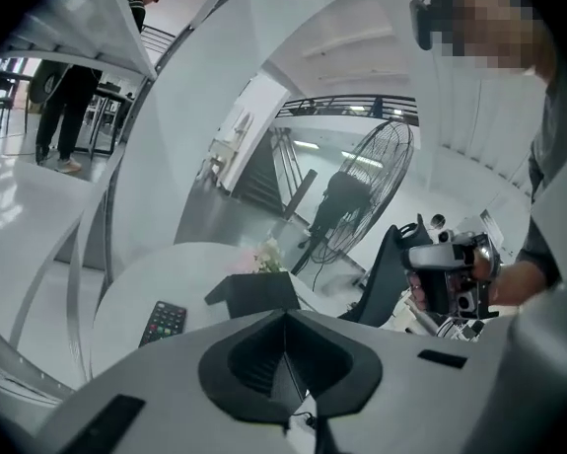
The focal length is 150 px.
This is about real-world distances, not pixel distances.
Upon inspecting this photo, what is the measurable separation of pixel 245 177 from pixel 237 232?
112.2 cm

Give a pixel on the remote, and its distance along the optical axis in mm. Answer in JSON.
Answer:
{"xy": [165, 322], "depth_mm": 138}

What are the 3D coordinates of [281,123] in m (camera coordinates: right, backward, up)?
(-0.054, -4.209, 3.252)

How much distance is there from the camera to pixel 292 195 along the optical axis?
3.453 m

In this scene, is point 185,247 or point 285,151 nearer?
point 185,247

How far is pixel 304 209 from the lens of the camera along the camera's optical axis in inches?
143.25

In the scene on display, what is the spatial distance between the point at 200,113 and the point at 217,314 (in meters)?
0.475

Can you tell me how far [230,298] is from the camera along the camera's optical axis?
0.556 feet

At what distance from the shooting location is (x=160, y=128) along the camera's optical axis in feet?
0.907

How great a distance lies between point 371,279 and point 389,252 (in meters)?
0.139

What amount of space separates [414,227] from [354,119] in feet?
10.235

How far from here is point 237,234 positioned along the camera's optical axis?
99.86 inches

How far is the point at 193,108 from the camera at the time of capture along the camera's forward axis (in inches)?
11.77

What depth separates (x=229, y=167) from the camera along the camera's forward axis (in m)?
2.494

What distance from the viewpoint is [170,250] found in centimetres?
26.4

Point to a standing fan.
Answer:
[369,192]

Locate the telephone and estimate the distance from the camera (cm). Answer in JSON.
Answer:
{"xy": [254, 288], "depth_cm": 19.3}

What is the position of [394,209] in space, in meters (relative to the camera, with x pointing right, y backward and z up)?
(2.306, -2.687, 0.378)

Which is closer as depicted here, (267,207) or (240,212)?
(240,212)

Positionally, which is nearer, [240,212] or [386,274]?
[386,274]
